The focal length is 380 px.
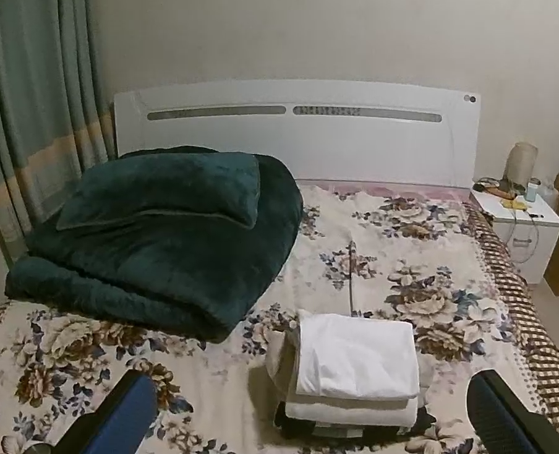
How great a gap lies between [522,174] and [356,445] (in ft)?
5.463

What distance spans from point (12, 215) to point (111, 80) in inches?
35.49

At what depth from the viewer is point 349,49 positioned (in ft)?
5.153

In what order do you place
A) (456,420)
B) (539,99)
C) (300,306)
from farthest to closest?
1. (539,99)
2. (300,306)
3. (456,420)

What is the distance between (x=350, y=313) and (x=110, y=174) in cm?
92.7

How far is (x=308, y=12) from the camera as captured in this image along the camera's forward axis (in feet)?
4.924

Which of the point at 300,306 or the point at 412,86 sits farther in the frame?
the point at 412,86

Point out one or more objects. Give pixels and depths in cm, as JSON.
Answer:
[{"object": "white headboard", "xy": [294, 120], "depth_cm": 173.3}, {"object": "pillow", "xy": [167, 190], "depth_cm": 119.2}]

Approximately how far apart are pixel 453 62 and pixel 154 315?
1619 millimetres

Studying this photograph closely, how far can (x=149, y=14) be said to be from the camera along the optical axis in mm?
1559

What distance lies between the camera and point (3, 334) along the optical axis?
93.2 cm

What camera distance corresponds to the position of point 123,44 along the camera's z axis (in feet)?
5.408

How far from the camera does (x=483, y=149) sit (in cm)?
171.2

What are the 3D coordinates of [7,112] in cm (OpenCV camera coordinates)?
(-103.7, -46.4, 111.8)

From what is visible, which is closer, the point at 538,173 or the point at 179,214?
the point at 179,214

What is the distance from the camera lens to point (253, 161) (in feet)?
4.794

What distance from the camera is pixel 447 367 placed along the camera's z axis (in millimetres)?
825

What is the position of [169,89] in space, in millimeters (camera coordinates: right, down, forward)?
(-549, -690, 1741)
